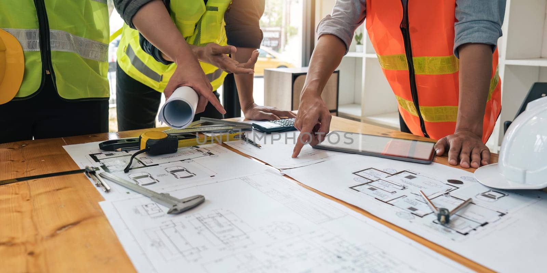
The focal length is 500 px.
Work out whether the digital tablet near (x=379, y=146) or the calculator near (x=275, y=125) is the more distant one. the calculator
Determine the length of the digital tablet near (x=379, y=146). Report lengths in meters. 0.258 meters
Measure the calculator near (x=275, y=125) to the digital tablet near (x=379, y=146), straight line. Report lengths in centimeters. 29.1 centimeters
